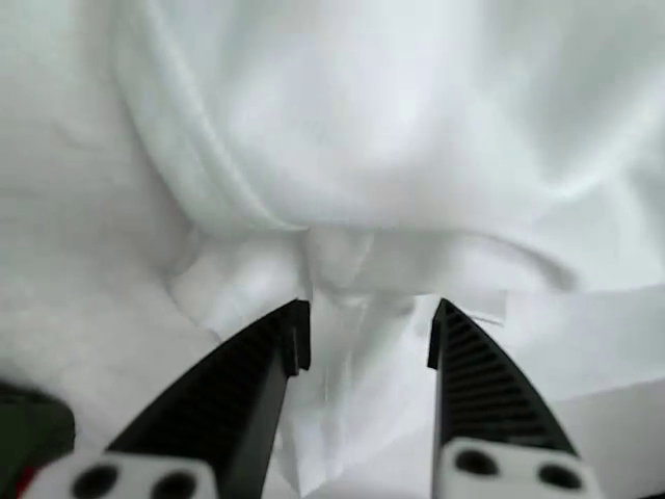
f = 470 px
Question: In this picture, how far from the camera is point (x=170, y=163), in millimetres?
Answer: Approximately 127mm.

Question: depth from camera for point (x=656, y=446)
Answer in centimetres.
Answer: Estimated at 21.2cm.

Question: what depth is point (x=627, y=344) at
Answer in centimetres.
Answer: Around 17.2cm.

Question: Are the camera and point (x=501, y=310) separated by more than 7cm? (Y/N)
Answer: Y

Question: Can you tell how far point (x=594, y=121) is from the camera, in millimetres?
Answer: Roughly 127mm from the viewpoint.

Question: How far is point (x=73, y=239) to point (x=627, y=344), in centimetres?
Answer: Around 19.1cm, point to point.

